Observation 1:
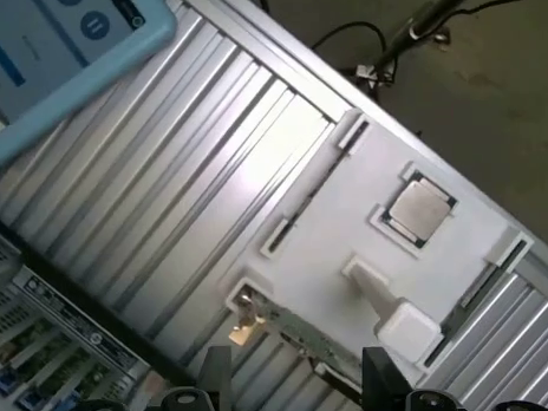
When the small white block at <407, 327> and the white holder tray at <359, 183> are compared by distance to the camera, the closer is the small white block.
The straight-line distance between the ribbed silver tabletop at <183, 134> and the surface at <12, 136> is 5.5 in.
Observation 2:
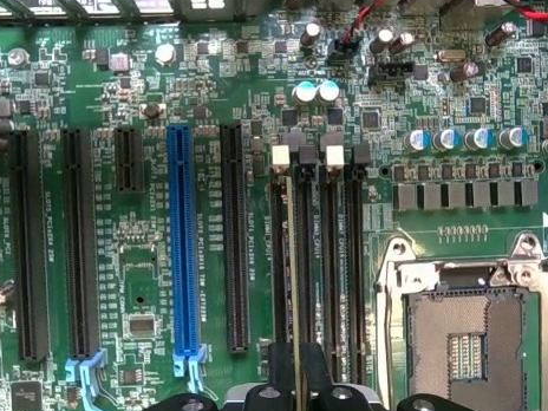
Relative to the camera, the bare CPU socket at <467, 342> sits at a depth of 7.8 in.
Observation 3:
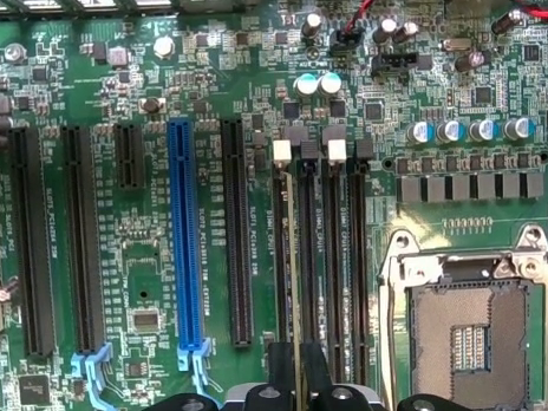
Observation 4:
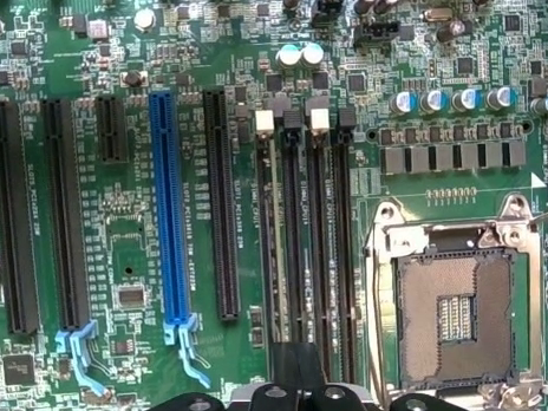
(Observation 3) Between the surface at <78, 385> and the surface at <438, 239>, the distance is 6.4 in.
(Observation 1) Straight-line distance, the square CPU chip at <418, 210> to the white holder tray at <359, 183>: 2.1 in.
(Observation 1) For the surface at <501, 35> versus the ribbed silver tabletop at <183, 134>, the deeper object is the surface at <501, 35>.
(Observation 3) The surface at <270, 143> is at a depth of 7.4 in.
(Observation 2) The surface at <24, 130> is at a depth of 6.9 in.
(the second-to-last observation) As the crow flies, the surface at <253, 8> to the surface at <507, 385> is 7.5 in.
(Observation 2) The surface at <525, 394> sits 8.0 in from the camera.
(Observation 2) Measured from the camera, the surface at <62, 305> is 7.4 in away.
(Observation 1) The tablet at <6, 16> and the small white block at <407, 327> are 15.2 in apart.
